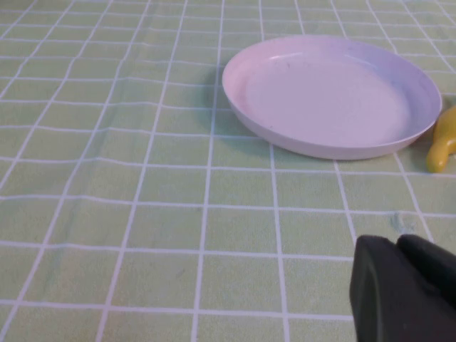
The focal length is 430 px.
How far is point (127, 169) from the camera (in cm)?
31.9
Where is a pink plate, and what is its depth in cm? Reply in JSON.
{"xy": [331, 96], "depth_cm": 39.7}
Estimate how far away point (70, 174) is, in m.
0.31
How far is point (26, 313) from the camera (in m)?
0.23
